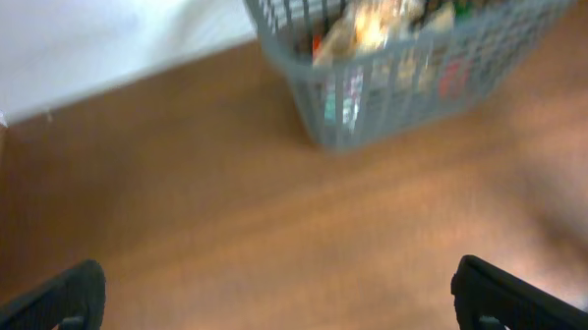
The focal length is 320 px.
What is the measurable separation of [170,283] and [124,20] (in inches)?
20.57

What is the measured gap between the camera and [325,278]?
1.666ft

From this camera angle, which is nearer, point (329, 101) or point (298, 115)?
point (329, 101)

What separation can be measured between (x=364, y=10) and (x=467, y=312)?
0.500 m

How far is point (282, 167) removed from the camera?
60.5 centimetres

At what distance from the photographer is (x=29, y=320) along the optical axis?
0.066m

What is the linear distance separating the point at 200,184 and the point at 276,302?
26.0 centimetres

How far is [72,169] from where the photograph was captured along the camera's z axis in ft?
2.197

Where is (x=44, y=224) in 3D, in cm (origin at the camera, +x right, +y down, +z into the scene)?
(-48.9, 11.7, 61.9)

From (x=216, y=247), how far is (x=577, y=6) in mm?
899

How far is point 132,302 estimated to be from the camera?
53.1 centimetres

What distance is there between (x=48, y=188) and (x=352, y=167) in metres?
0.623

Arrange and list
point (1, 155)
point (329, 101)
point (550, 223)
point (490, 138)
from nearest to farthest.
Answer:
point (329, 101) → point (550, 223) → point (490, 138) → point (1, 155)

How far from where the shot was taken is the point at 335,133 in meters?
0.502

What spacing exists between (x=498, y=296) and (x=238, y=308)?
49.1cm

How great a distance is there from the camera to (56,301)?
7.4 cm

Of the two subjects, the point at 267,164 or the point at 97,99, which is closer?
the point at 267,164

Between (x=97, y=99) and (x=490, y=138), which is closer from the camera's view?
(x=490, y=138)

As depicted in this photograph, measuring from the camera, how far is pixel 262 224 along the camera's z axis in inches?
22.10

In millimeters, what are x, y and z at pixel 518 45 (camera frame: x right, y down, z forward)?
(307, -163, 431)

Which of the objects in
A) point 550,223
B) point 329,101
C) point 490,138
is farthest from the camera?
point 490,138

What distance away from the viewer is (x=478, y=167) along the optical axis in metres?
0.554

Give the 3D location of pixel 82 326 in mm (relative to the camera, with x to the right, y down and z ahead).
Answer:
(-58, 44, 86)
